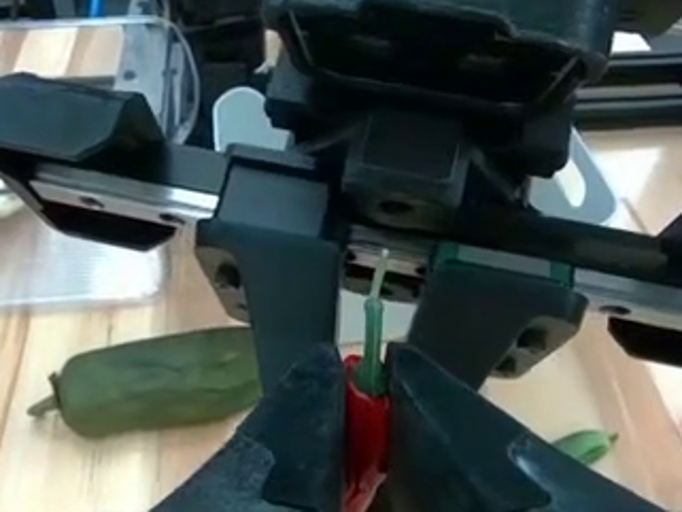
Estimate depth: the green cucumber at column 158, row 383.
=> Its depth is about 12.6 in.
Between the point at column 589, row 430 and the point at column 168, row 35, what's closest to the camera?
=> That's the point at column 589, row 430.
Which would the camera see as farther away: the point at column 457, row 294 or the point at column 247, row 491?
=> Looks like the point at column 457, row 294.
